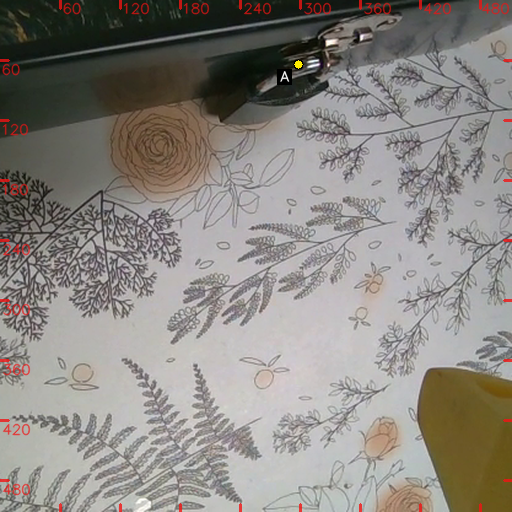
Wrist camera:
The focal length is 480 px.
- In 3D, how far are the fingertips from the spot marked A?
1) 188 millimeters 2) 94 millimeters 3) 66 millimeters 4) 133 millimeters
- 2) 94 millimeters
